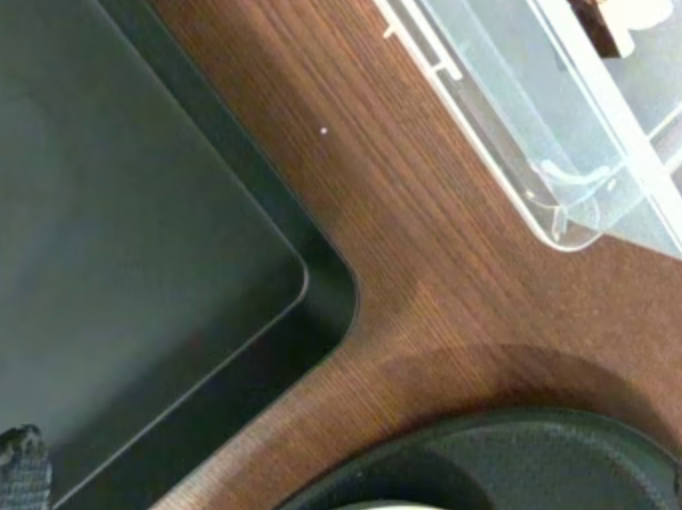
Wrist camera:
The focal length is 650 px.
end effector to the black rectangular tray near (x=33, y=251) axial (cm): 14.8
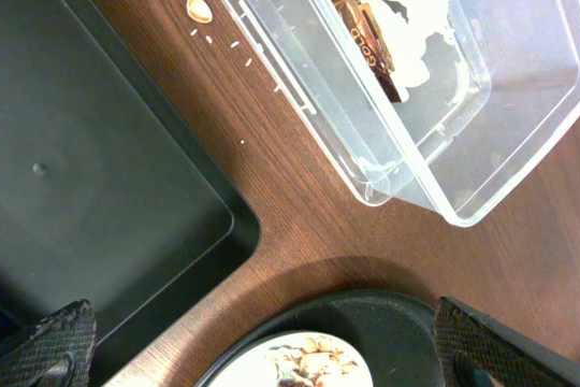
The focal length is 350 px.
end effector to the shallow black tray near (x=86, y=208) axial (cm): 14.8
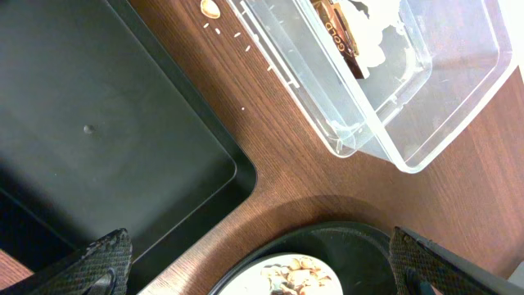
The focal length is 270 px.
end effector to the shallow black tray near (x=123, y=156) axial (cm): 14.8
